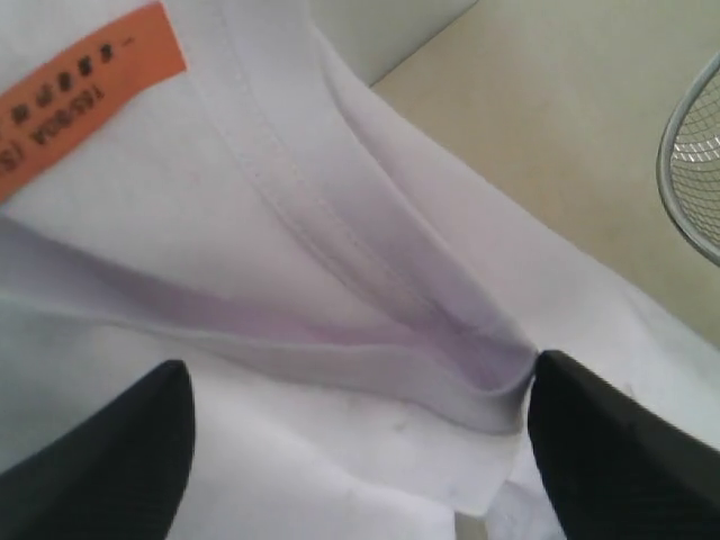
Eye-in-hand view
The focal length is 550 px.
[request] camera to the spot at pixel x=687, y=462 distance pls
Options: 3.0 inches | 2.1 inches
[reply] 3.0 inches
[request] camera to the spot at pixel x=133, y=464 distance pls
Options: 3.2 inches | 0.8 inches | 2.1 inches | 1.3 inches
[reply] 3.2 inches
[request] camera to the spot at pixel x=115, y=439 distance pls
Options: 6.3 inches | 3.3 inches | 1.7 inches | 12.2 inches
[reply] 3.3 inches
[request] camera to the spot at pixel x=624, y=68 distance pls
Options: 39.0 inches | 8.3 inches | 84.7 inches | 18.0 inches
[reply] 18.0 inches
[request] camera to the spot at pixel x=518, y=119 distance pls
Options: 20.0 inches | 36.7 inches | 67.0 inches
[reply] 20.0 inches
